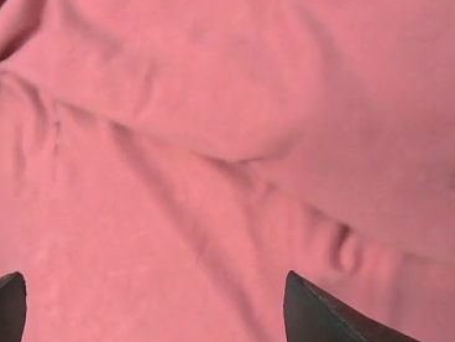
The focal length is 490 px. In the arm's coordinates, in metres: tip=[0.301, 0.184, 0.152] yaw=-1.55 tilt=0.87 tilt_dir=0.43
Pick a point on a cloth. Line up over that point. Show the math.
Cloth: pixel (150, 123)
Where the gripper would land: (270, 237)
Gap right in the picture: about -0.075 m
Gap up in the picture: about 0.067 m
Picture right, in the arm's axes = (cos(yaw), sin(yaw)) = (cos(-1.55), sin(-1.55)) = (0.021, -1.000)
Picture up, in the arm's axes = (-sin(yaw), cos(yaw)) = (1.000, 0.021)
Move = gap right * picture right + gap up * picture up = -0.075 * (0.021, -1.000) + 0.067 * (1.000, 0.021) = (0.065, 0.076) m
New position = tip + move = (0.301, 0.184) + (0.065, 0.076) = (0.366, 0.260) m
Distance to move = sqrt(0.065^2 + 0.076^2) = 0.100 m
Already lined up (within 0.02 m)? 0.100 >= 0.02, so no
